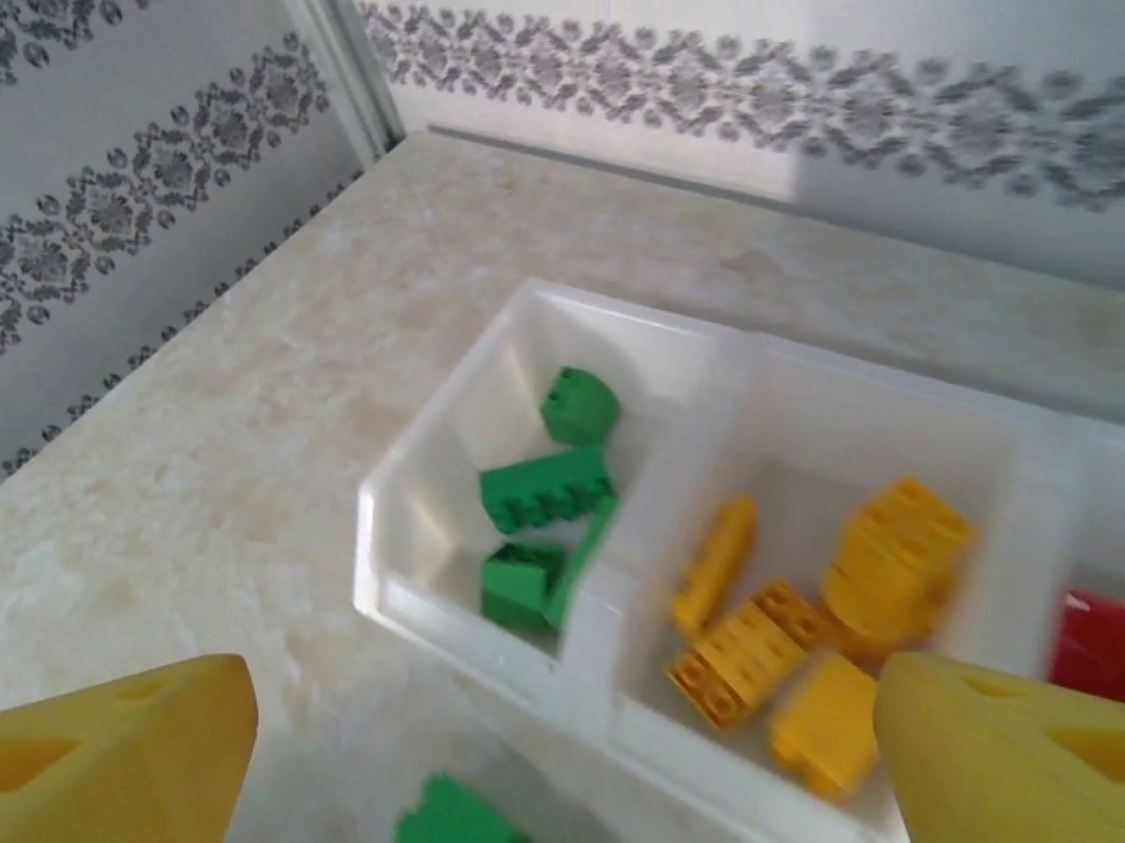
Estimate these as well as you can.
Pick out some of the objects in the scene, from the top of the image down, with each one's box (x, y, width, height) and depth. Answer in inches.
1. white plastic tray: [353, 281, 772, 562]; 11.3 in
2. green toy block: [540, 367, 81, 79]; 14.5 in
3. green toy block: [478, 446, 135, 88]; 13.2 in
4. yellow toy block: [823, 478, 149, 179]; 9.6 in
5. yellow toy block: [671, 497, 87, 144]; 11.5 in
6. green toy block: [543, 497, 74, 132]; 11.8 in
7. green toy block: [480, 543, 86, 86]; 12.3 in
8. yellow toy block: [754, 578, 76, 74]; 11.2 in
9. red toy block: [1049, 590, 76, 112]; 9.8 in
10. yellow toy block: [666, 601, 141, 128]; 11.0 in
11. yellow toy block: [770, 653, 109, 148]; 9.7 in

